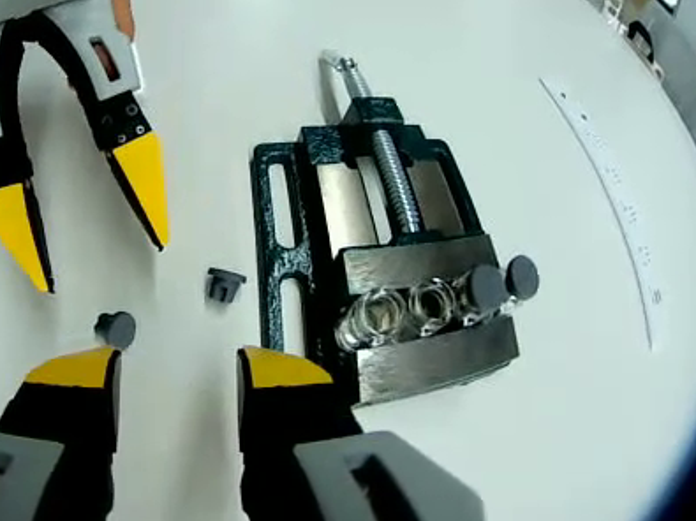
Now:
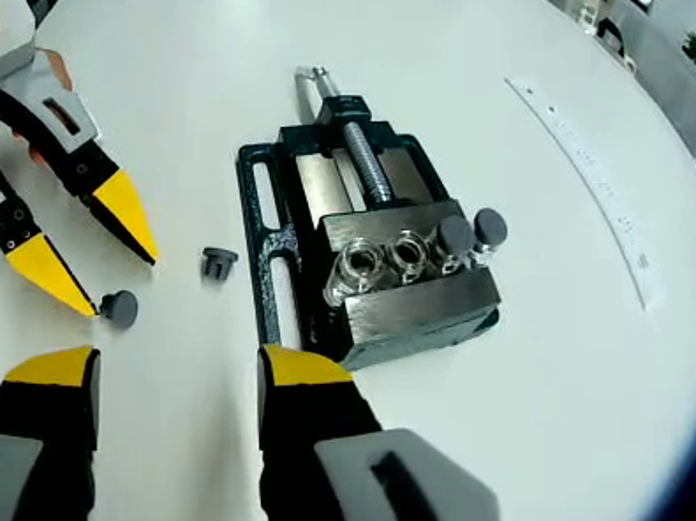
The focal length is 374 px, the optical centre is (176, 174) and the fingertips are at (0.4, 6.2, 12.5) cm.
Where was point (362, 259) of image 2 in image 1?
[381, 308]
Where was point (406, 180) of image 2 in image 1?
[435, 200]
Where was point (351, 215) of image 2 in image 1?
[374, 249]
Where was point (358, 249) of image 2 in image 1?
[379, 297]
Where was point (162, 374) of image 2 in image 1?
[159, 400]
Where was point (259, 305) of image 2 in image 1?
[265, 336]
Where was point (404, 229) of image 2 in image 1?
[431, 274]
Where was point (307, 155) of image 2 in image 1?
[329, 165]
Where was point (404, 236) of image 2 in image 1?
[430, 284]
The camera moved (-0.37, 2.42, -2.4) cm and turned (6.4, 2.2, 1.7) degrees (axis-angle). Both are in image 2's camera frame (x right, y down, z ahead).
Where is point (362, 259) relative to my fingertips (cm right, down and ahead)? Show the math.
Same point in image 1: (381, 308)
Lens distortion: too large to triangulate
Depth ≈ 13.4 cm
Right of the camera ≈ 7.4 cm
Down from the camera ≈ 3.4 cm
From the fingertips = (right, down, depth) - fingertips = (7.4, 3.4, 13.4) - (0.4, 6.2, 12.5) = (7.0, -2.8, 0.9) cm
Is that point where the fingertips would close? no
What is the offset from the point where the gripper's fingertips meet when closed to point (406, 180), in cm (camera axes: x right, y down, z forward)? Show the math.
Same point in image 1: (435, 200)
Lens distortion: noticeable, but triangulation still works here
Corrected for the turn = (435, 200) rotated by (-6.4, -2.2, -1.7) degrees = (419, 234)
Shift in y = 234 - 180 = 54 px
Pixels from centre = 234 - 174 = 60 px
Depth = (focal length * move down - pixels from centre * move ahead) / shift = (374 * 2.42 - 60 * (-2.4)) / 54 = (905.08 - (-144)) / 54 = 1049.08 / 54 = 19.4 cm
Right of the camera ≈ 13.8 cm
Down from the camera ≈ 0.4 cm
From the fingertips = (right, down, depth) - fingertips = (13.8, 0.4, 19.4) - (0.4, 6.2, 12.5) = (13.4, -5.8, 6.9) cm
Is that point where the fingertips would close? no
